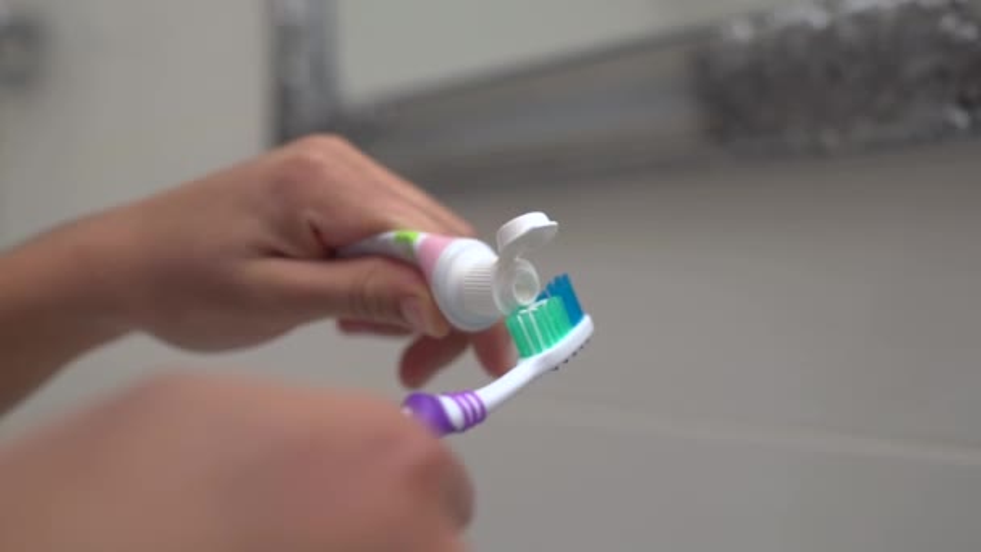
* **estimated depth of the toothbrush bristles at (546, 318):** 50.2 centimeters
* **length of the toothbrush bristles at (546, 318):** 3.0 centimeters
